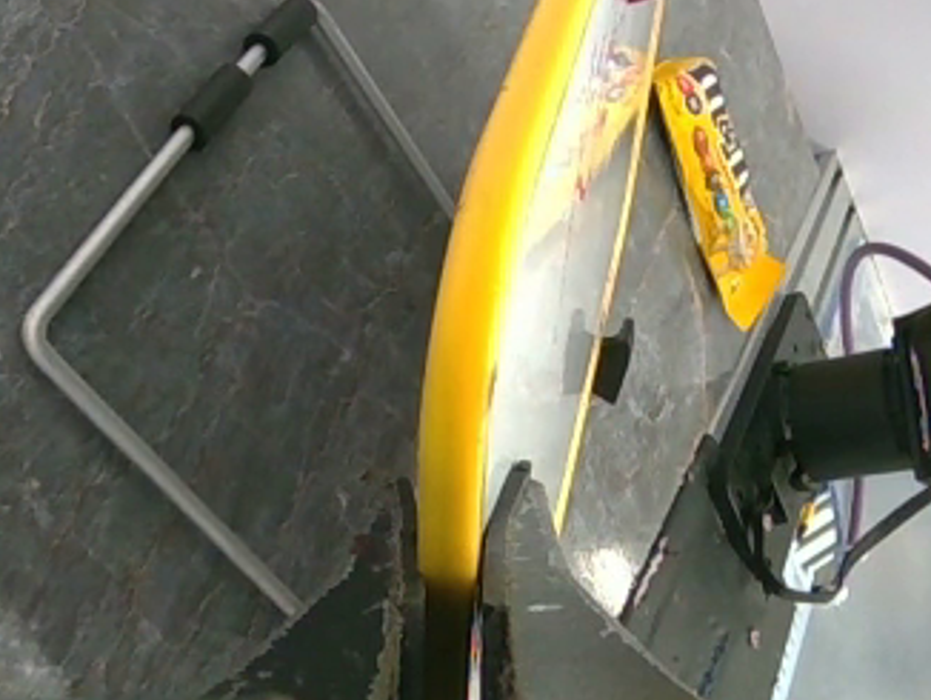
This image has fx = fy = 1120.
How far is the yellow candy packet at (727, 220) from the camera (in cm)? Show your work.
Actual size ≈ 14.1 cm
Endpoints: (671, 61), (761, 314)
Apparent size = √((761 − 671)² + (314 − 61)²) = 269 px
Distance = focal length × actual size ÷ apparent size = 1120 × 14.1 ÷ 269 = 58.7 cm
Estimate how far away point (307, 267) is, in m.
0.31
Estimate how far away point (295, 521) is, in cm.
28.7
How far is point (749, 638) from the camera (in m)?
0.51
